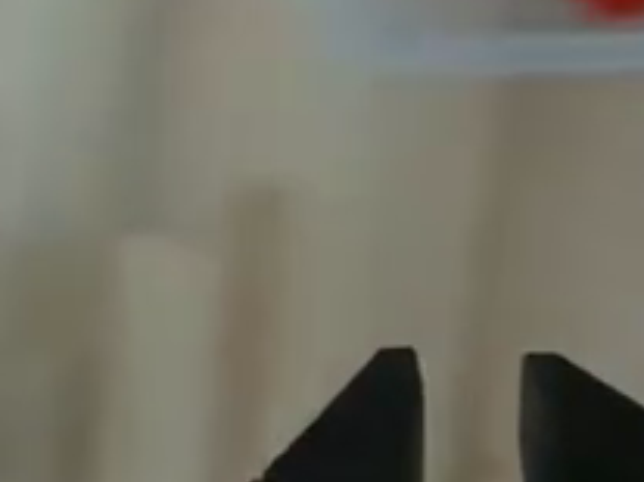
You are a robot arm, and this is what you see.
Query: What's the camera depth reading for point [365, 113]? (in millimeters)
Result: 313 mm
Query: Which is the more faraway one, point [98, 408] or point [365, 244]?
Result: Point [98, 408]
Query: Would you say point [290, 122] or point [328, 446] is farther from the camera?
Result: Point [290, 122]
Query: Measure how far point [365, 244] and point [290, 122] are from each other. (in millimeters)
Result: 46 mm
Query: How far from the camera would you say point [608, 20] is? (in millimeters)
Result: 278 mm
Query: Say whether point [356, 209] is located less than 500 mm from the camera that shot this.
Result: Yep
